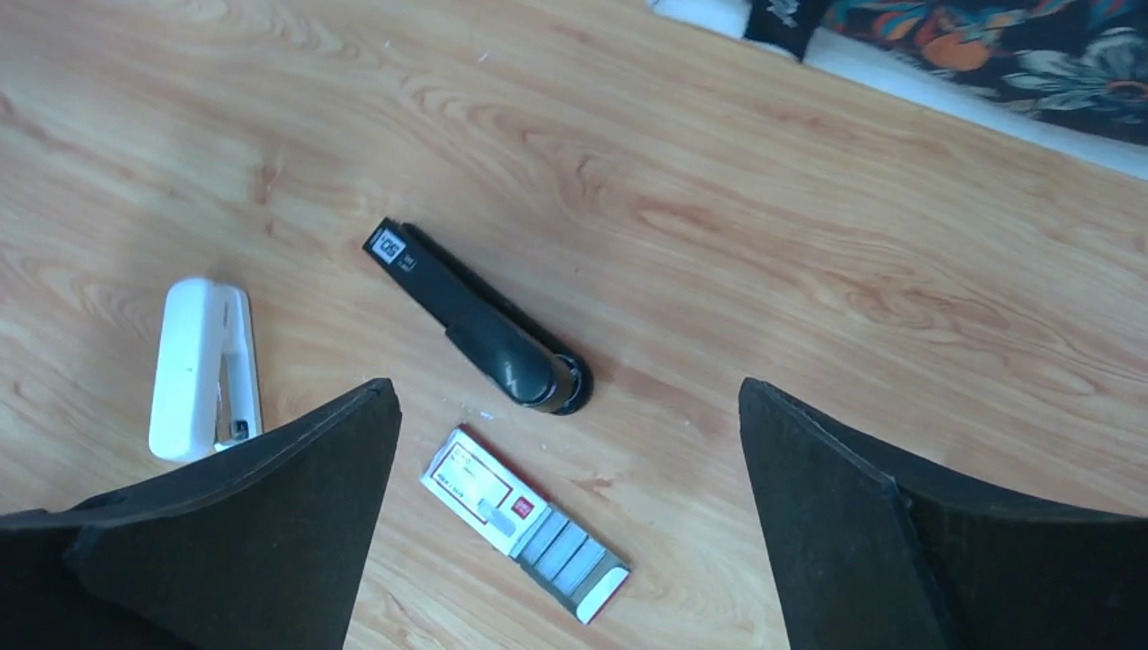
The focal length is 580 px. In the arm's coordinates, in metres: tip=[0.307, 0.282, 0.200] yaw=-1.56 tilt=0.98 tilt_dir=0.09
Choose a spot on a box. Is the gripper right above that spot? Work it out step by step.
Box: pixel (528, 528)
Where the gripper would land: (602, 383)
Error right in the picture ≈ -0.041 m
Error up in the picture ≈ -0.080 m
Picture right, in the arm's axes = (cos(yaw), sin(yaw)) = (cos(-1.56), sin(-1.56)) = (0.011, -1.000)
Picture up, in the arm's axes = (-sin(yaw), cos(yaw)) = (1.000, 0.011)
Move = error right × picture right + error up × picture up = -0.041 × (0.011, -1.000) + (-0.080) × (1.000, 0.011) = (-0.080, 0.040) m
Goal = tip + move = (0.307, 0.282) + (-0.080, 0.040) = (0.227, 0.322) m
Length of the move = √((-0.080)² + 0.040²) = 0.089 m
Lined up (within 0.02 m)? 0.089 ≥ 0.02, so no
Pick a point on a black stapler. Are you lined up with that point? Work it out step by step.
Black stapler: pixel (520, 355)
Where the gripper would land: (602, 383)
Error right in the picture ≈ -0.033 m
Error up in the picture ≈ 0.014 m
Picture right, in the arm's axes = (cos(yaw), sin(yaw)) = (cos(-1.56), sin(-1.56)) = (0.011, -1.000)
Picture up, in the arm's axes = (-sin(yaw), cos(yaw)) = (1.000, 0.011)
Move = error right × picture right + error up × picture up = -0.033 × (0.011, -1.000) + 0.014 × (1.000, 0.011) = (0.014, 0.033) m
Goal = tip + move = (0.307, 0.282) + (0.014, 0.033) = (0.321, 0.315) m
Length of the move = √(0.014² + 0.033²) = 0.036 m
Lined up (within 0.02 m)? 0.036 ≥ 0.02, so no
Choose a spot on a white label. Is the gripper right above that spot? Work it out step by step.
White label: pixel (389, 247)
Where the gripper would land: (602, 383)
Error right in the picture ≈ -0.112 m
Error up in the picture ≈ 0.075 m
Picture right, in the arm's axes = (cos(yaw), sin(yaw)) = (cos(-1.56), sin(-1.56)) = (0.011, -1.000)
Picture up, in the arm's axes = (-sin(yaw), cos(yaw)) = (1.000, 0.011)
Move = error right × picture right + error up × picture up = -0.112 × (0.011, -1.000) + 0.075 × (1.000, 0.011) = (0.074, 0.113) m
Goal = tip + move = (0.307, 0.282) + (0.074, 0.113) = (0.381, 0.395) m
Length of the move = √(0.074² + 0.113²) = 0.135 m
Lined up (within 0.02 m)? 0.135 ≥ 0.02, so no
